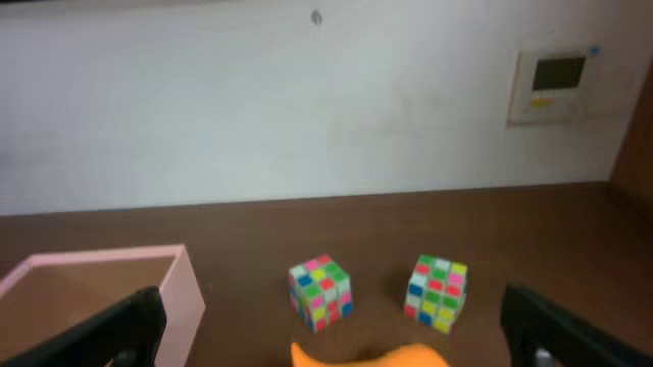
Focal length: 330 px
Question: Is the gap between the fingertips and the cube at (x=320, y=286) smaller than 600 mm? Answer yes or no.
Answer: Yes.

